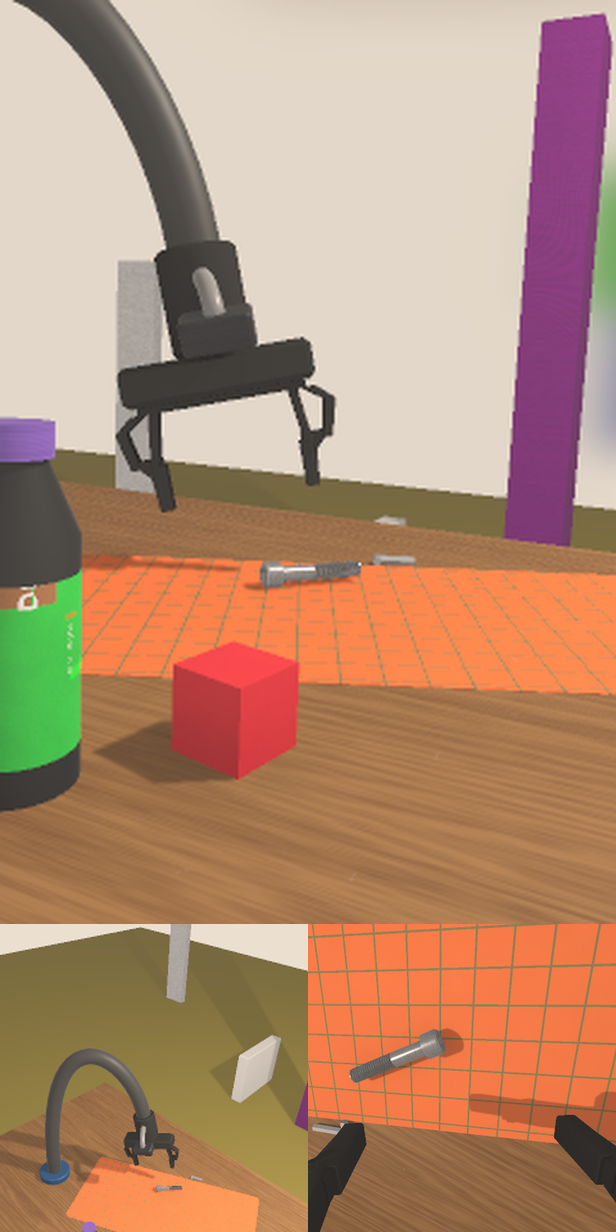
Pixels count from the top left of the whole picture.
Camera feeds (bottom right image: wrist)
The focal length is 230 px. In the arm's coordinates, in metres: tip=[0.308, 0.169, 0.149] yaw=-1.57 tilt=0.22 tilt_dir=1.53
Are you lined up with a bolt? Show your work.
Bolt: pixel (401, 1056)
Where the gripper would land: (468, 1092)
Error right in the picture ≈ -0.047 m
Error up in the picture ≈ 0.031 m
Picture right, in the arm's axes = (cos(yaw), sin(yaw)) = (cos(-1.57), sin(-1.57)) = (0.001, -1.000)
Picture up, in the arm's axes = (-sin(yaw), cos(yaw)) = (1.000, 0.001)
Move = error right * picture right + error up * picture up = -0.047 * (0.001, -1.000) + 0.031 * (1.000, 0.001) = (0.031, 0.047) m
Goal = tip + move = (0.308, 0.169) + (0.031, 0.047) = (0.339, 0.216) m
Distance to move = sqrt(0.031^2 + 0.047^2) = 0.056 m
Lined up (within 0.02 m)? 0.056 >= 0.02, so no
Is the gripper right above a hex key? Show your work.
Hex key: pixel (329, 1128)
Where the gripper would land: (468, 1092)
Error right in the picture ≈ -0.126 m
Error up in the picture ≈ -0.038 m
Picture right, in the arm's axes = (cos(yaw), sin(yaw)) = (cos(-1.57), sin(-1.57)) = (0.001, -1.000)
Picture up, in the arm's axes = (-sin(yaw), cos(yaw)) = (1.000, 0.001)
Move = error right * picture right + error up * picture up = -0.126 * (0.001, -1.000) + (-0.038) * (1.000, 0.001) = (-0.038, 0.126) m
Goal = tip + move = (0.308, 0.169) + (-0.038, 0.126) = (0.270, 0.295) m
Distance to move = sqrt((-0.038)^2 + 0.126^2) = 0.132 m
Lined up (within 0.02 m)? 0.132 >= 0.02, so no
